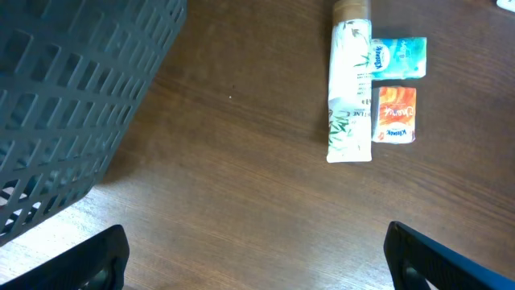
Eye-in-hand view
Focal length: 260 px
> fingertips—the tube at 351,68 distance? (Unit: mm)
About 295 mm.
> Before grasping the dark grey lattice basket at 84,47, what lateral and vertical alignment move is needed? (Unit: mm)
133 mm left, 52 mm up.
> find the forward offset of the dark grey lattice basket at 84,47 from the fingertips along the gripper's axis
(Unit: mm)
About 141 mm.
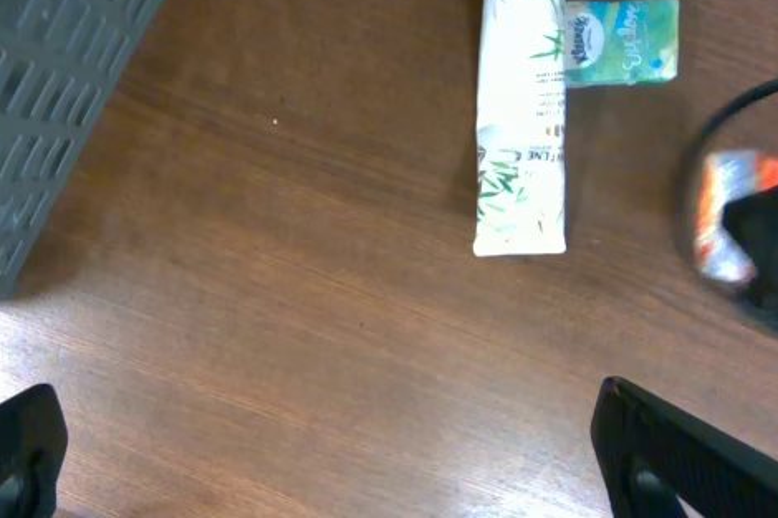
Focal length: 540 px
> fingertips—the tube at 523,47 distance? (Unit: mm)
About 298 mm.
